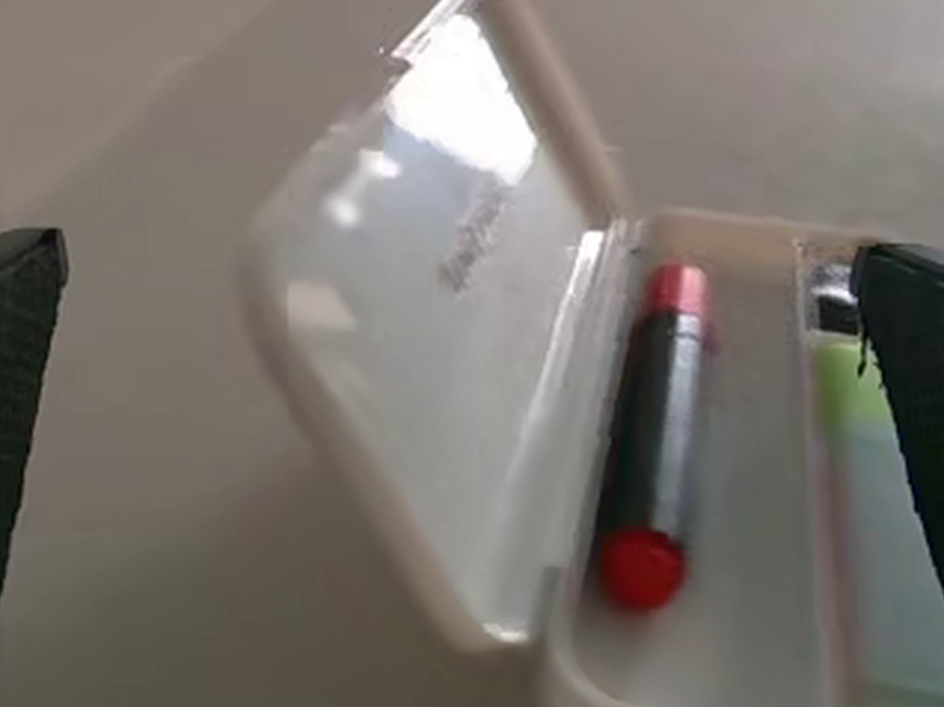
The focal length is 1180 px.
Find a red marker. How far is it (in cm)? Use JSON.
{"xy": [642, 518], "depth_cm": 23.2}
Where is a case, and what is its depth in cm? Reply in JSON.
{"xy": [452, 256], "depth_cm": 23.8}
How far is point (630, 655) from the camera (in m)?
0.216
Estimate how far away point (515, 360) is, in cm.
24.4
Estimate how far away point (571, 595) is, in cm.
21.7
